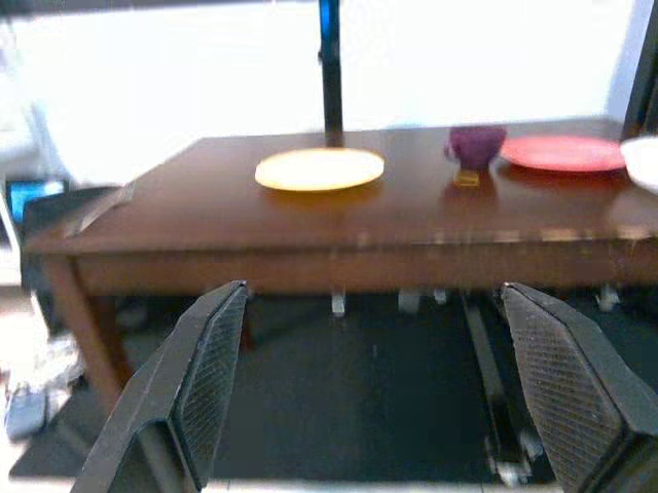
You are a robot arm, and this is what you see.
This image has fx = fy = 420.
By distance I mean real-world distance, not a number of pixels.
Distance from point 46,258 to point 494,426? Tell me briefly.
Answer:
Roughly 911 mm.
Report the point-to-point distance between point 333,279 and point 109,391. Tell me briefly.
Answer:
Looks like 387 mm.
I want to know how far point 333,279 is from the camera. Tell me briefly.
Answer:
Around 499 mm.
Where along the depth axis is point 46,258, counting from the camera? Tell me briefly.
Answer:
Somewhere near 501 mm.
Estimate the camera's range to point 151,259. Answer in a sentence.
Answer:
That's 502 mm.
camera to point 109,391 distance pls
Tell me briefly.
Answer:
Looks like 609 mm.
Based on this photo, what's the distance between point 472,329 and point 151,259? Tell me briefly.
Answer:
Around 925 mm.
